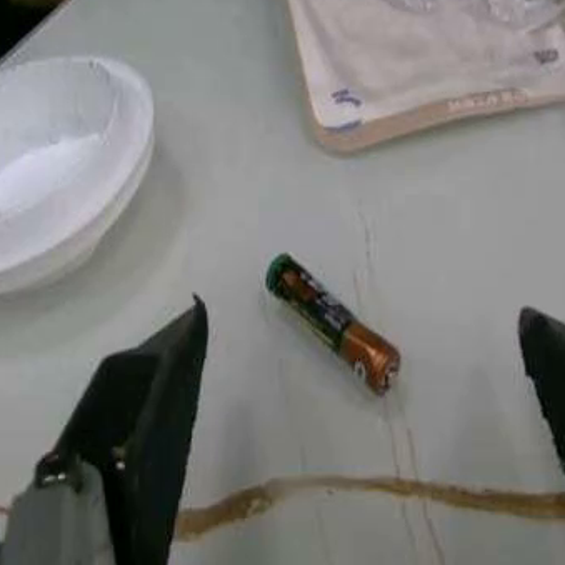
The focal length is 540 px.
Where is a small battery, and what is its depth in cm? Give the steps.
Position in the image: (334, 322)
Edges: (272, 261), (394, 379)
Span in the image = √((394 - 272)² + (379 - 261)²) = 170 px
Actual span ≈ 4.4 cm
Depth = focal length × actual span / span in the image = 540 × 4.4 / 170 = 14.0 cm
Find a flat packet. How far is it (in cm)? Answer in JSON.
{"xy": [437, 32], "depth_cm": 21.7}
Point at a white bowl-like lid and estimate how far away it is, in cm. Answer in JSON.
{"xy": [12, 174], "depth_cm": 20.2}
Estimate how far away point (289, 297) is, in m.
0.146
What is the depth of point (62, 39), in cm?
26.1
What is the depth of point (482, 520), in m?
0.116
